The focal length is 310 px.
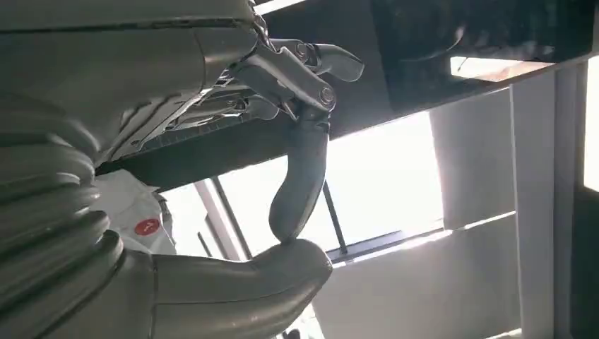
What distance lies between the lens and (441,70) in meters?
0.341

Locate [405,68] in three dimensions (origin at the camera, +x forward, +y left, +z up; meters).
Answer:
(0.334, -0.116, 0.113)

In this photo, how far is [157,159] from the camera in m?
0.314

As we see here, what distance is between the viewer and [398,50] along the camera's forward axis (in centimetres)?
32.8

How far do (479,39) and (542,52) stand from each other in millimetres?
84

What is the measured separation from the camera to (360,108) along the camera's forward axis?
33.8cm

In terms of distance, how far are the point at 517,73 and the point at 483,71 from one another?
0.044 metres

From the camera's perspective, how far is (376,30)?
1.045ft

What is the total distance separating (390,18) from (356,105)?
0.095 metres

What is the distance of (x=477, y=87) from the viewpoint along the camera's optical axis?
351 mm

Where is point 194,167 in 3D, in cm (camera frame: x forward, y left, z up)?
(31.7, 10.8, 0.4)

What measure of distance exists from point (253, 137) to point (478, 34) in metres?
0.272

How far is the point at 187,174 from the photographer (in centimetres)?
31.9

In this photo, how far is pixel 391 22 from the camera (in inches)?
12.55

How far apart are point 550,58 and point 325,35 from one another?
27.0 centimetres

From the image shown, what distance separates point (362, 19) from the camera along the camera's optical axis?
0.313 metres

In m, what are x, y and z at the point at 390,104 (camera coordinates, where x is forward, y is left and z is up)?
(0.341, -0.103, 0.075)

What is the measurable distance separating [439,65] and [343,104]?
117 mm
